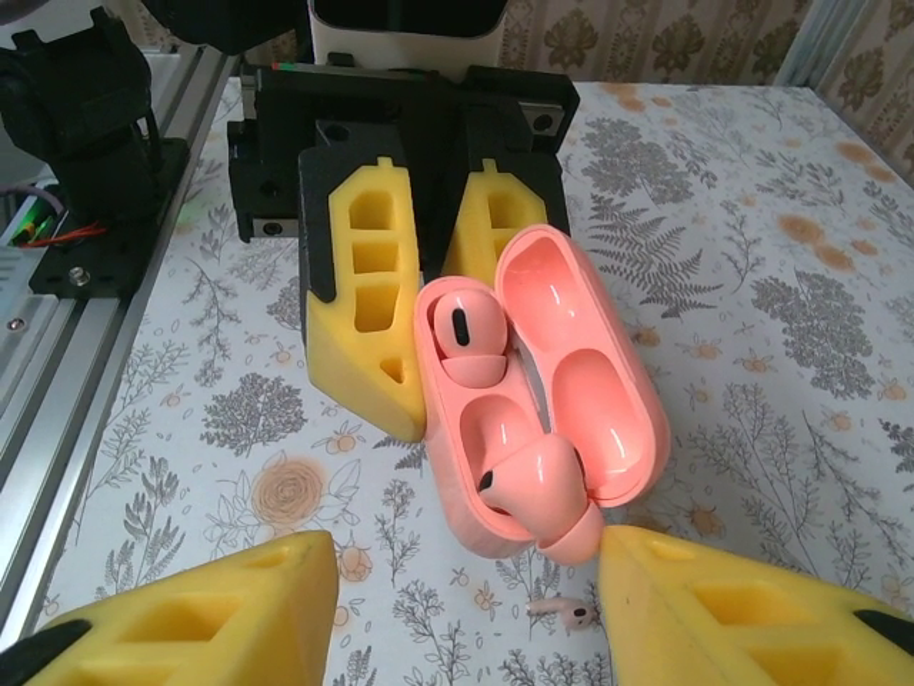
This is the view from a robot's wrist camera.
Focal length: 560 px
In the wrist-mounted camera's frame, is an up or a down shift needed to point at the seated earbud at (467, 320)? Up.
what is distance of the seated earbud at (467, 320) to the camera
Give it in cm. Approx. 11.2 cm.
